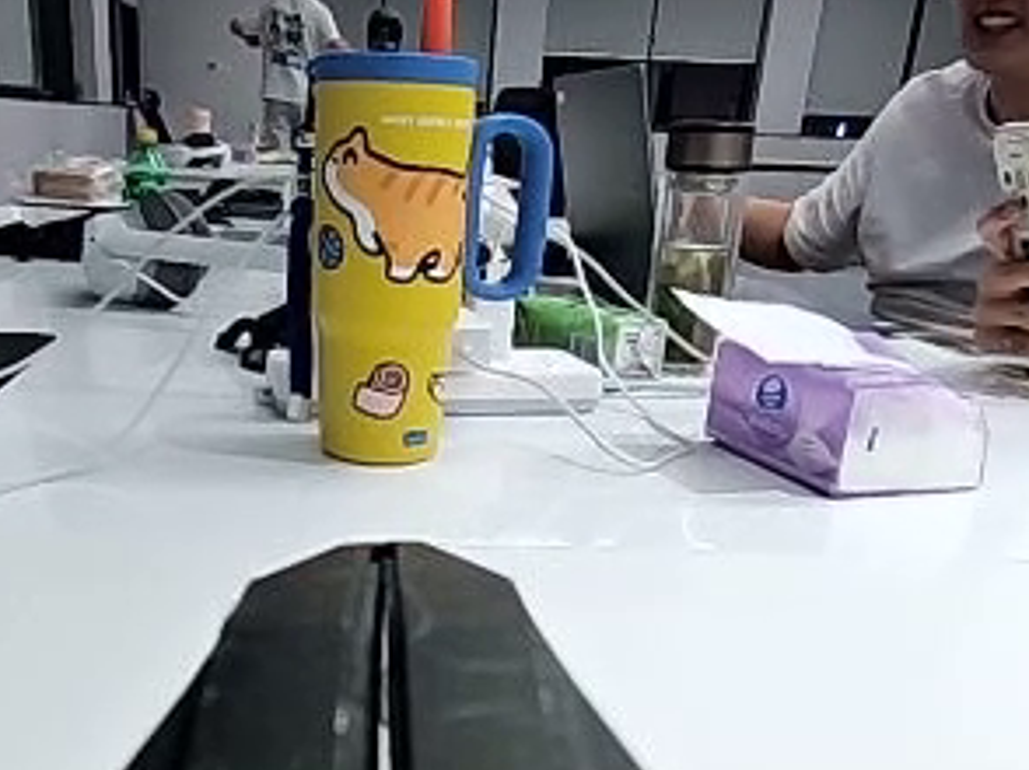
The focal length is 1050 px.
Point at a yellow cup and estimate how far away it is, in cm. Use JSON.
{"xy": [397, 138], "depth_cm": 51.1}
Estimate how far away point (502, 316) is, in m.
0.720
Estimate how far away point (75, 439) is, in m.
0.584
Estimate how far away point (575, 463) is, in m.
0.583
